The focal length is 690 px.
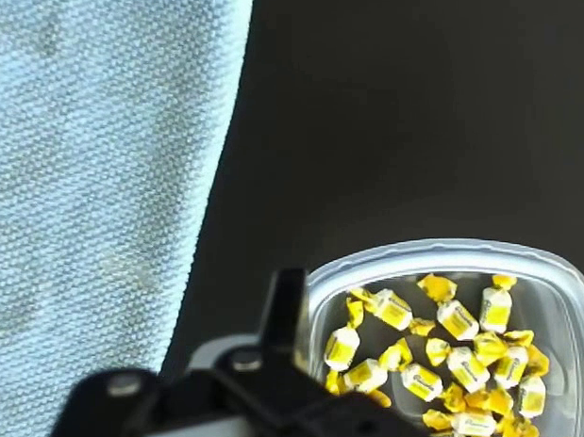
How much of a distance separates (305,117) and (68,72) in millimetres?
130

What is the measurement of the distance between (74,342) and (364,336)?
0.550ft

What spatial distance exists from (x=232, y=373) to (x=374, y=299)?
28.2cm

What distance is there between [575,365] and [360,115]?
0.597 feet

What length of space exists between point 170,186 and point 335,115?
100mm

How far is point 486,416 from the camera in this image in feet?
1.277

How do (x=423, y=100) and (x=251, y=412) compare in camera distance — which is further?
(x=423, y=100)

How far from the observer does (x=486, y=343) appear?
385 mm

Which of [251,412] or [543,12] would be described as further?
[543,12]

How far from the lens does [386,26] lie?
379mm

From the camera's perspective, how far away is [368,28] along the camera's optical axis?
1.246 feet

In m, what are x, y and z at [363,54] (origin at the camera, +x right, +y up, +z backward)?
(0.040, 0.091, -0.382)

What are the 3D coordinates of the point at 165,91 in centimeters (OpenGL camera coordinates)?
(-6.8, 6.9, -39.1)

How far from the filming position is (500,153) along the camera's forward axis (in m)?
0.382

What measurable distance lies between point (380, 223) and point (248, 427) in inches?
11.41

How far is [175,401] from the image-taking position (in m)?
0.114

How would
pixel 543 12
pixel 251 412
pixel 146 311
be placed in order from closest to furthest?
pixel 251 412, pixel 543 12, pixel 146 311

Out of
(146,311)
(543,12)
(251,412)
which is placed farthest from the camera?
(146,311)

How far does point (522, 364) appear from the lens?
384 millimetres

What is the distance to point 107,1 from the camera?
0.389 metres

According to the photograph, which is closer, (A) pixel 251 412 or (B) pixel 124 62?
(A) pixel 251 412

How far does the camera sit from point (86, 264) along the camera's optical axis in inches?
16.05

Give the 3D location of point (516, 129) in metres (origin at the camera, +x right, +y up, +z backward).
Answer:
(0.126, 0.050, -0.379)
